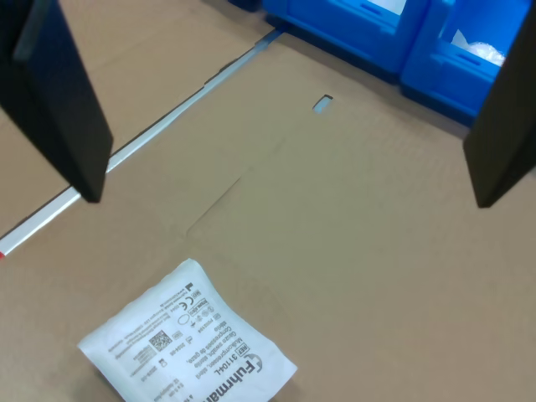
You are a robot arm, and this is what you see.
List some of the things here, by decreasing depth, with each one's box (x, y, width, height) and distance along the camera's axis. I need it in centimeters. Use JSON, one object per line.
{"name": "clear plastic package", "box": [451, 30, 54, 36], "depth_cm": 48.1}
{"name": "blue plastic bin", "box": [263, 0, 167, 81], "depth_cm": 44.9}
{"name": "blue plastic bin", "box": [401, 0, 130, 126], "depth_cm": 43.6}
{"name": "white gauze packet", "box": [79, 260, 217, 142], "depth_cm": 26.0}

